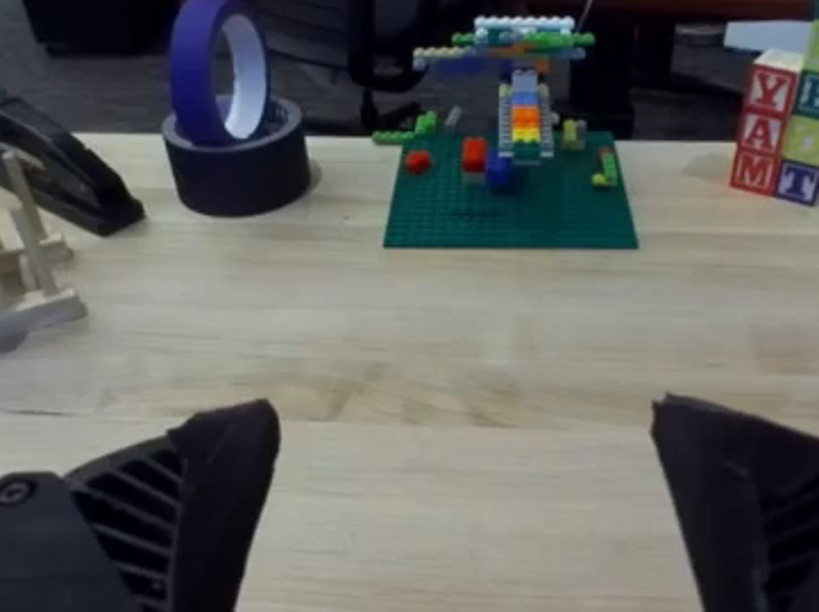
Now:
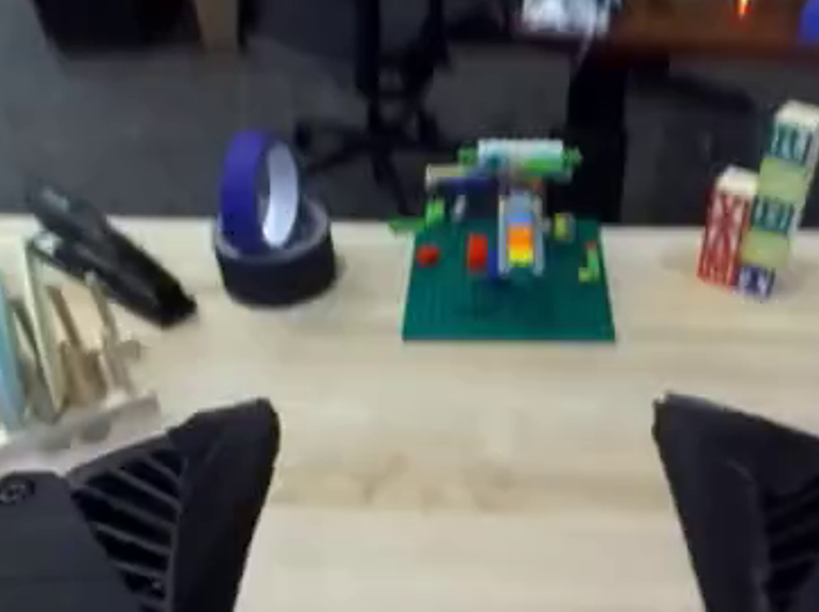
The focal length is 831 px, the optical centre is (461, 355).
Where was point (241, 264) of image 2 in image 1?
[194, 153]
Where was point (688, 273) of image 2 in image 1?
[718, 180]
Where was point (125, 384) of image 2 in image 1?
[48, 287]
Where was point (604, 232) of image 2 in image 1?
[620, 142]
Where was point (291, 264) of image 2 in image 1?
[253, 151]
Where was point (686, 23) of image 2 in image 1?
out of view
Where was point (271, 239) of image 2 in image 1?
[232, 129]
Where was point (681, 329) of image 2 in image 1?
[714, 235]
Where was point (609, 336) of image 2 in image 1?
[629, 242]
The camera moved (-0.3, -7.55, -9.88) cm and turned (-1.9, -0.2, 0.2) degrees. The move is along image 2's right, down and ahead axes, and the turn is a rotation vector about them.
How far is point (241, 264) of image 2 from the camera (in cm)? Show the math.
Match in image 1: (194, 153)
Lens distortion: small
With the camera's turn undone = (194, 153) rotated by (1.9, 0.2, -0.2) degrees = (194, 125)
Disparity in y = 125 - 264 = -139 px
Pixels from centre = 125 - 355 = -230 px
Depth = (focal length * move down - pixels from centre * move ahead) / disparity = (831 * (-7.55) - (-230) * (-9.88)) / (-139) = (-6274.05 - 2272.4) / (-139) = -8546.45 / (-139) = 61.5 cm
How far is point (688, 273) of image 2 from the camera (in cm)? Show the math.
Match in image 1: (718, 180)
Lens distortion: small
With the camera's turn undone = (718, 180) rotated by (1.9, 0.2, -0.2) degrees = (722, 150)
Disparity in y = 150 - 273 = -123 px
Pixels from centre = 150 - 355 = -205 px
Depth = (focal length * move down - pixels from centre * move ahead) / disparity = (831 * (-7.55) - (-205) * (-9.88)) / (-123) = (-6274.05 - 2025.4) / (-123) = -8299.45 / (-123) = 67.5 cm
